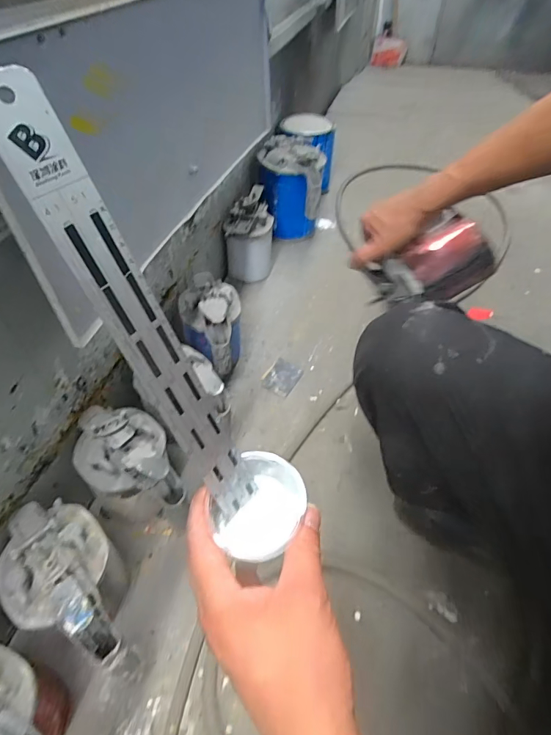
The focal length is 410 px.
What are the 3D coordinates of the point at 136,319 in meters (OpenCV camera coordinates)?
(-0.077, -0.028, 0.224)

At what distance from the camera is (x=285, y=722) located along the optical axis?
0.728ft

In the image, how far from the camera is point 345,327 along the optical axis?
2.808 feet

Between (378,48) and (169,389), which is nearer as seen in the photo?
(169,389)

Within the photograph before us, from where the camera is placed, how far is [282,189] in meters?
0.914

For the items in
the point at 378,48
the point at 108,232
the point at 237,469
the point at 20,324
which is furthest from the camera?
the point at 378,48

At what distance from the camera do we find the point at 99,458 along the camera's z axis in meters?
0.518

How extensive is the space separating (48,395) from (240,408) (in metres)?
0.323

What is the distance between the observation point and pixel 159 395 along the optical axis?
0.796ft

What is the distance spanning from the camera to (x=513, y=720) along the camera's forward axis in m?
0.476

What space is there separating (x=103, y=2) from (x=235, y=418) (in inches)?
22.61

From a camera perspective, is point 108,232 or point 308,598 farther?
point 308,598

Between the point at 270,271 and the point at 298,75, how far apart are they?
1.991 ft

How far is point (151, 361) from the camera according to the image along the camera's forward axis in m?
0.235

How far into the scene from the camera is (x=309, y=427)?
73.0 centimetres

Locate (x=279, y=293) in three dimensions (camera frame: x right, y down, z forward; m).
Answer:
(0.007, -0.173, 0.919)

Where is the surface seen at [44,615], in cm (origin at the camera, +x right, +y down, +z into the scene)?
(-23.3, 24.6, 43.9)

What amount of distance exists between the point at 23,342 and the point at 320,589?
37.7cm

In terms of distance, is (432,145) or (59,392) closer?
(59,392)

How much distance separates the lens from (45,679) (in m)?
0.498

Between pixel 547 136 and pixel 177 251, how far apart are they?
548 mm

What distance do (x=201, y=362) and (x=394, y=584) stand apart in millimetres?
391

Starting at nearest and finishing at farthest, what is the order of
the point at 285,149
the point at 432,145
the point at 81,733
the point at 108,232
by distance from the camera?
the point at 108,232 → the point at 81,733 → the point at 285,149 → the point at 432,145
